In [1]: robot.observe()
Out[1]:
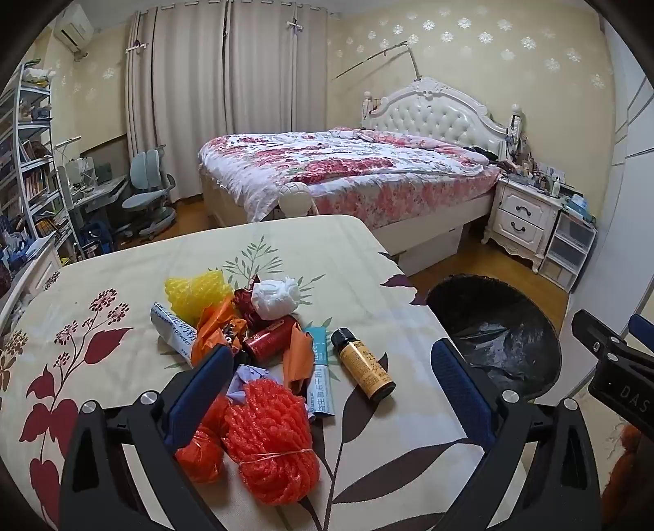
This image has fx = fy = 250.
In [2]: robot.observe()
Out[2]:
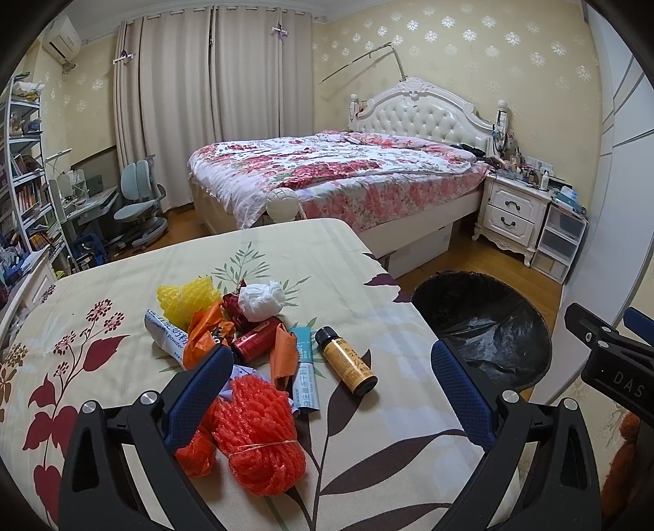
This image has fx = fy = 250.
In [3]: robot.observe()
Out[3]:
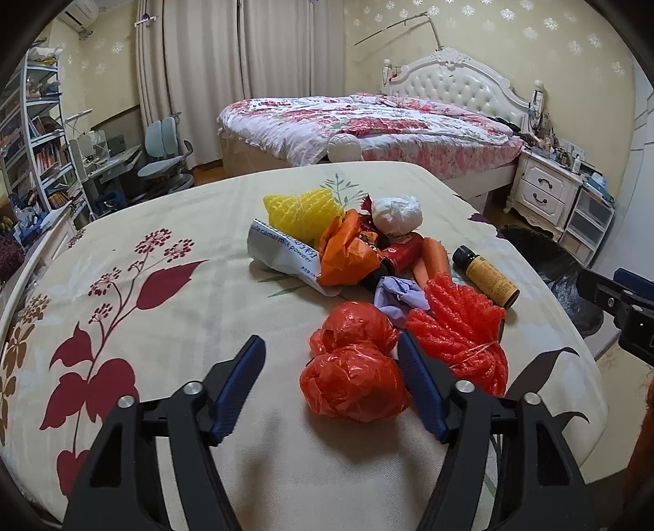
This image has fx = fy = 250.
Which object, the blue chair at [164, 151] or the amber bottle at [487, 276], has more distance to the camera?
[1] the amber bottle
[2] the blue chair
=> 2
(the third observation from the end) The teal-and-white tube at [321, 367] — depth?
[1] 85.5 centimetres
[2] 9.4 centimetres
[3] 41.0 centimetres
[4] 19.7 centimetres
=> 4
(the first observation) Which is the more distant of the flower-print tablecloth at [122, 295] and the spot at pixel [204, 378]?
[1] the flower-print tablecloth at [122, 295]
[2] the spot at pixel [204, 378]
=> 1
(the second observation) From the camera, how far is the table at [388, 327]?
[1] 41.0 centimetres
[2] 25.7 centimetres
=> 2
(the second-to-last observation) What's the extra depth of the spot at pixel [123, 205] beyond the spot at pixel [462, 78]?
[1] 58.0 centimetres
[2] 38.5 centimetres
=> 2
